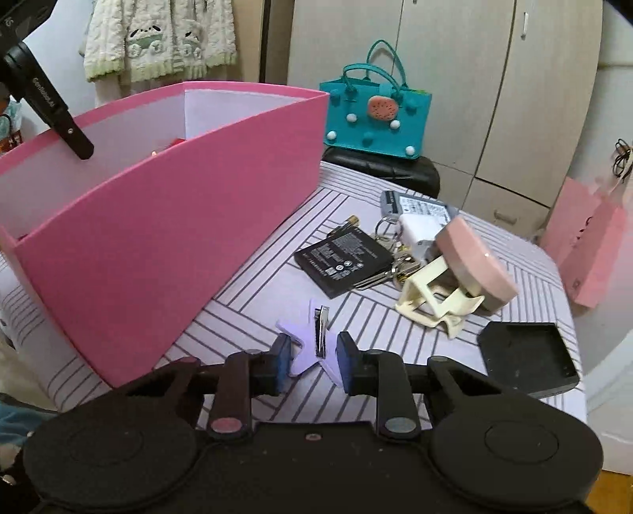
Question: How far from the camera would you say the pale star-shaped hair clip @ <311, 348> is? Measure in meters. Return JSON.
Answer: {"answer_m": 0.175}

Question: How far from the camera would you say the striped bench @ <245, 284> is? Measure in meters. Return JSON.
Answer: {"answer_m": 0.212}

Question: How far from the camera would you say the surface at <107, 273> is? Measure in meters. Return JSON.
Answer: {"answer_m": 0.100}

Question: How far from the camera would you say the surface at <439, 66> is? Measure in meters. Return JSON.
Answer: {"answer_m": 0.693}

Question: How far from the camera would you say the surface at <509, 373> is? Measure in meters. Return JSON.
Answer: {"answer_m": 0.152}

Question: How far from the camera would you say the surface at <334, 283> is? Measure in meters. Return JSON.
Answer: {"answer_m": 0.208}

